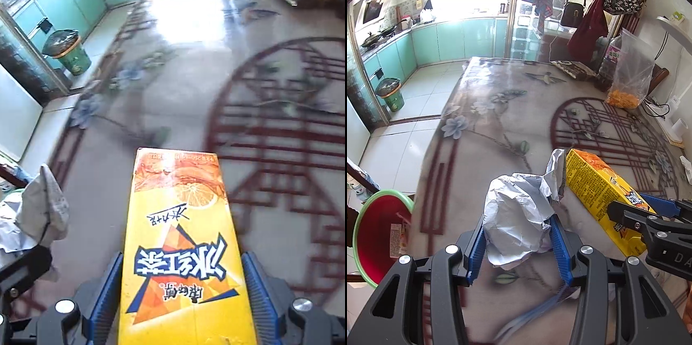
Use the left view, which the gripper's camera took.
range to the spot at pixel 48,140 = 1.579m
camera-to-spot at pixel 32,111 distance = 1.666m
more distant of the spot at pixel 214,17 / the spot at pixel 137,212 = the spot at pixel 214,17
camera-to-spot at pixel 8,230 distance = 0.132m
the spot at pixel 289,31 distance to camera = 0.338m
